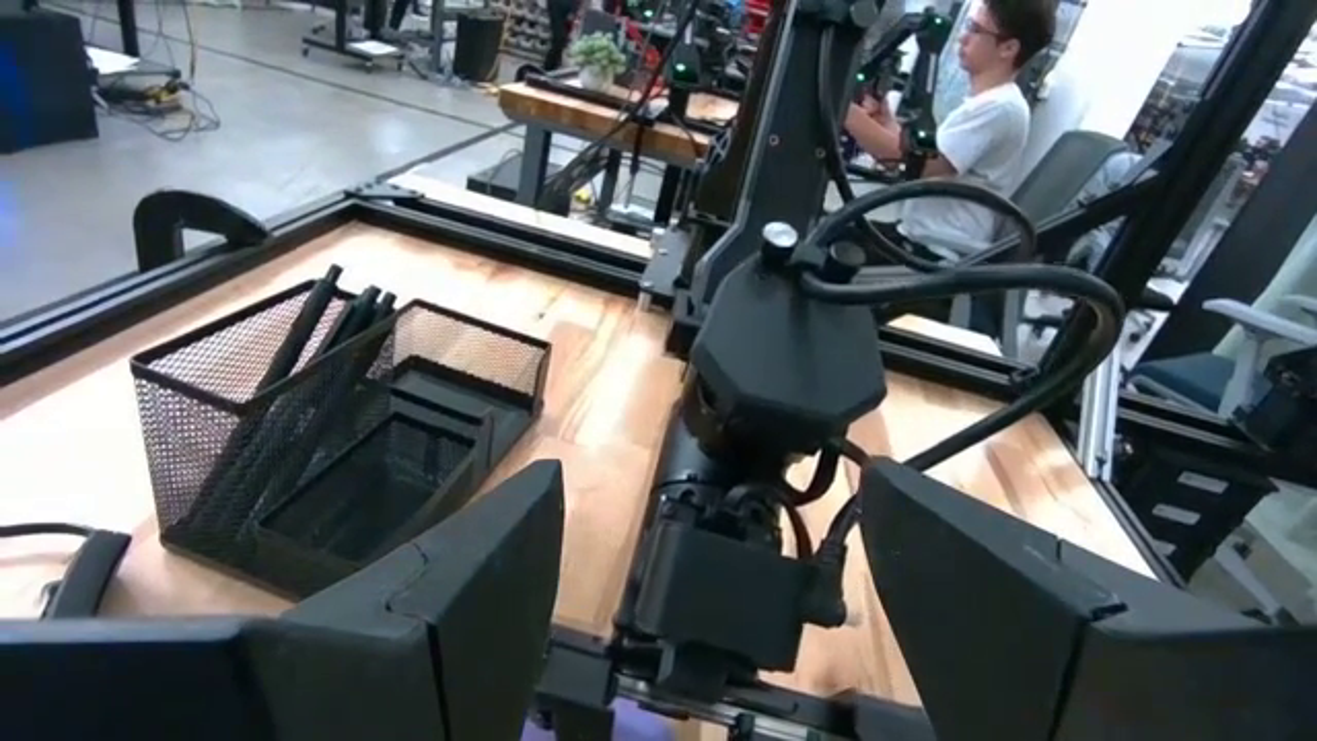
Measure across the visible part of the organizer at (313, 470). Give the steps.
Actual size ≈ 22.9 cm
Edge pixels: (157, 503), (534, 338)
Size in the image = √((534 − 157)² + (503 − 338)²) = 412 px
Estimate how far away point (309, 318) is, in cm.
32.4
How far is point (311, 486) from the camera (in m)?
0.331
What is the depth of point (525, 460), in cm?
42.4
